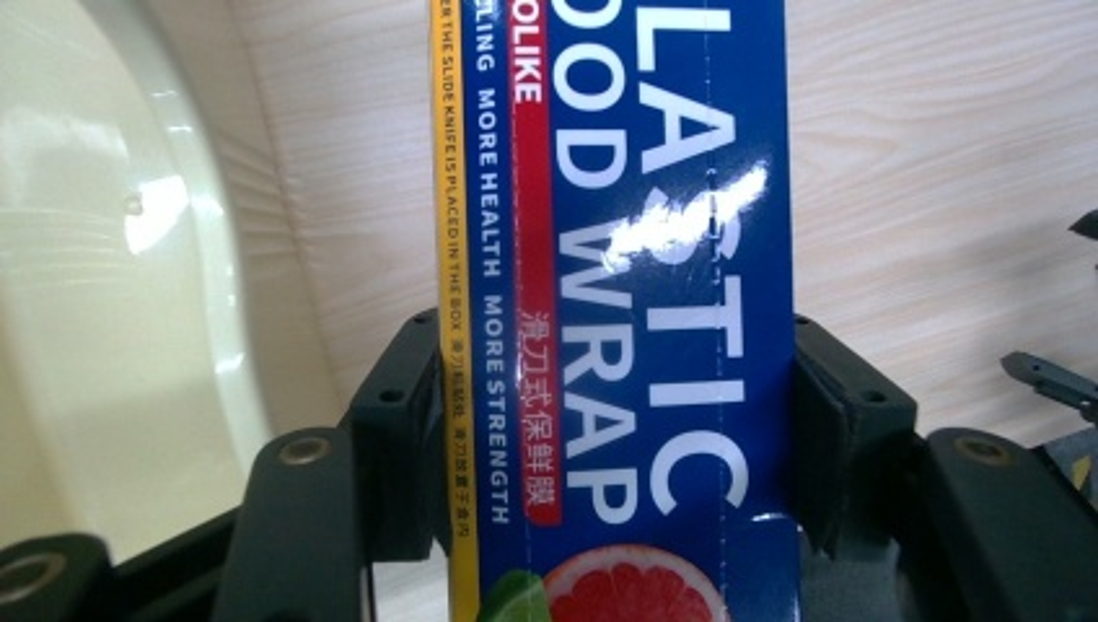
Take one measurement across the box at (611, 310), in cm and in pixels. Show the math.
Physical size ~ 5.3 cm
Opposite edges: (442, 313), (792, 307)
Size in the image = sqrt((792 - 442)**2 + (313 - 307)**2) = 350 px
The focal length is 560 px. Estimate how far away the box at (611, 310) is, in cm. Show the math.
Depth = focal length * physical size / size in the image = 560 * 5.3 / 350 = 8.5 cm
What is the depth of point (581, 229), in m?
0.084
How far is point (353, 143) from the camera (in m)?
0.289
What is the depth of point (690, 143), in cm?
8.5
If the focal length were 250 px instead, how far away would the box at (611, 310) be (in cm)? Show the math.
Depth = focal length * physical size / size in the image = 250 * 5.3 / 350 = 3.8 cm
